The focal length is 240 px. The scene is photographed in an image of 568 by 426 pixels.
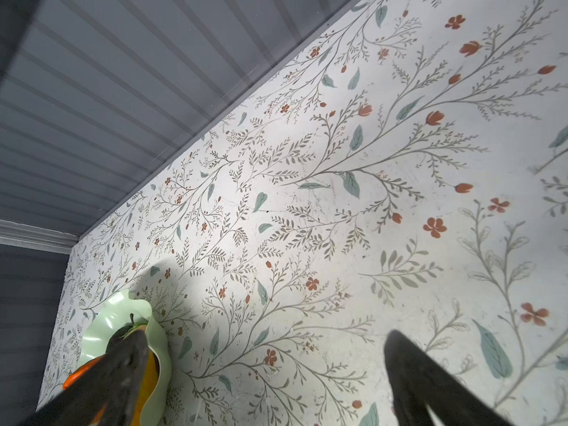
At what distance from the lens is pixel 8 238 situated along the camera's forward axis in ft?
2.046

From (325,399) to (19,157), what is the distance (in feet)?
2.316

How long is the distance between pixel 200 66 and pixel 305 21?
0.193m

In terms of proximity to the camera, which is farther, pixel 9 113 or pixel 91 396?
pixel 9 113

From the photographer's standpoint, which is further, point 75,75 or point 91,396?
point 75,75

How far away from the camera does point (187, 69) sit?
1.345 ft

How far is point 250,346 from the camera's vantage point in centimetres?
28.6

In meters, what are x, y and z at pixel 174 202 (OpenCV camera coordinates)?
(-0.221, -0.021, 0.465)

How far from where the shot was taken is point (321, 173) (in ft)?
0.992

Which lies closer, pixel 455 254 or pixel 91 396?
pixel 91 396

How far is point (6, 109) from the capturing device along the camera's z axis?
385 millimetres

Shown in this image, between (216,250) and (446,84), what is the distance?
0.341m

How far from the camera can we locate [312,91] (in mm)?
348

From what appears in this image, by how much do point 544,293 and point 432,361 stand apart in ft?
0.542

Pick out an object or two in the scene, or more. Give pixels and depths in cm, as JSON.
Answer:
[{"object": "pale green scalloped fruit bowl", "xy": [100, 328], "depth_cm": 38.3}]

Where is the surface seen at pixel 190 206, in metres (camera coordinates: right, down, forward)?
(-0.174, -0.011, 0.431)

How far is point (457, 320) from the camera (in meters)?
0.199

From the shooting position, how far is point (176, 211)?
45.2cm
